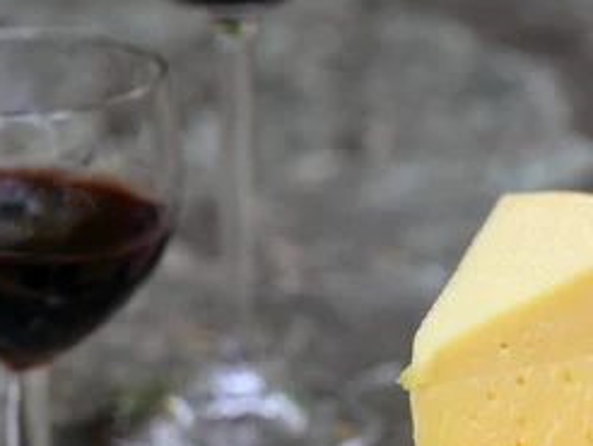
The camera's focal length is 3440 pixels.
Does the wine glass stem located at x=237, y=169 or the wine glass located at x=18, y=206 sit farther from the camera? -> The wine glass stem is further away.
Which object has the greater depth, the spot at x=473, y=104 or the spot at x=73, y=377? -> The farther one is the spot at x=473, y=104.
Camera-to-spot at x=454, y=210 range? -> Around 1.126 m.
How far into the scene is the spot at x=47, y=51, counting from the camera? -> 0.832 m from the camera.
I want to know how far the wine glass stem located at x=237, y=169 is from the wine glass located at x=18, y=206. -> approx 0.175 m
